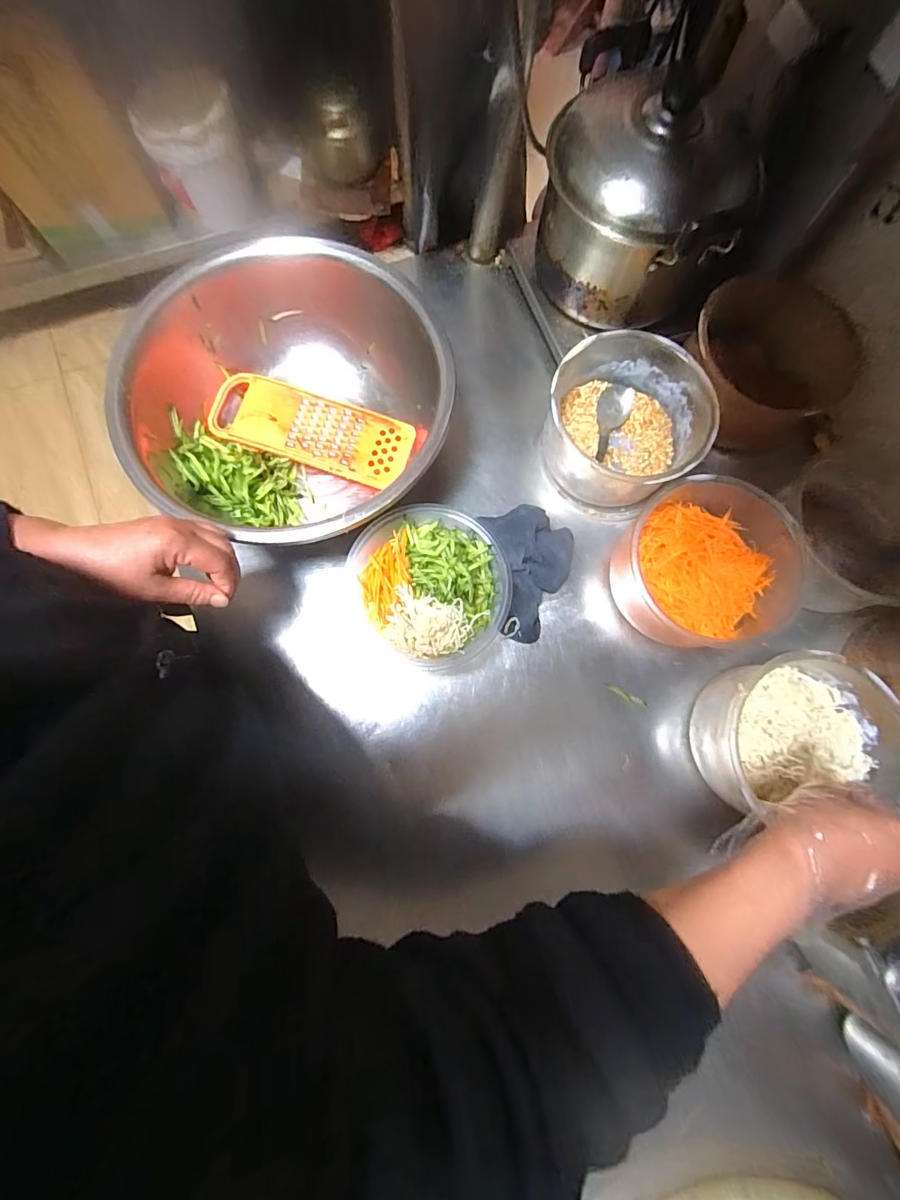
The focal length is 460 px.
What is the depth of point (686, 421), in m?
0.484
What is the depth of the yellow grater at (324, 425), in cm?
54.4
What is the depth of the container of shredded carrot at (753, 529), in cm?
51.9
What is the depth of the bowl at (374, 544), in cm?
49.1
